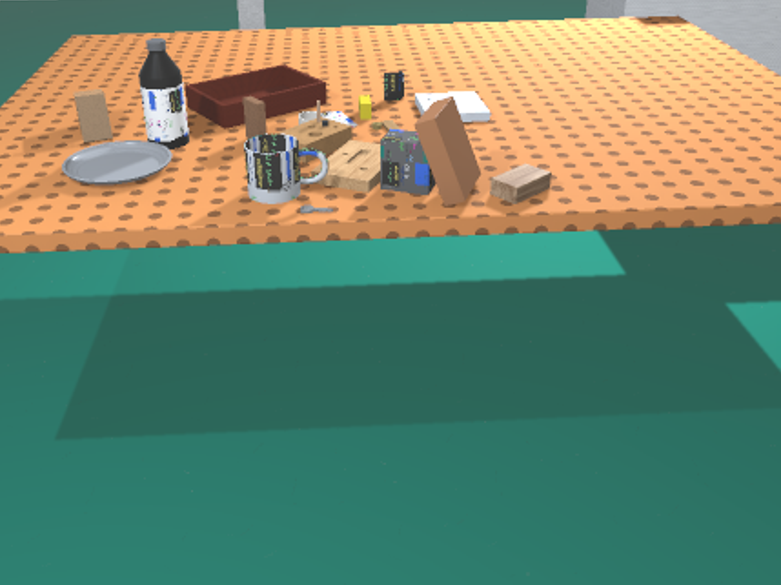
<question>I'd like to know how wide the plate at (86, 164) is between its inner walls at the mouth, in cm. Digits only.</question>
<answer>15.7</answer>
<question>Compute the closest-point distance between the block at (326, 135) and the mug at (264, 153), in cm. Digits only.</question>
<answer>7.7</answer>
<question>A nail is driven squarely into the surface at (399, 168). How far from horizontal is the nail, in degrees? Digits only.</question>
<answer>0</answer>
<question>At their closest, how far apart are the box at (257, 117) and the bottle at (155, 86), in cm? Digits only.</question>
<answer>9.5</answer>
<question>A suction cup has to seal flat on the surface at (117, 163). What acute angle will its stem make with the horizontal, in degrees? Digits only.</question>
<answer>90</answer>
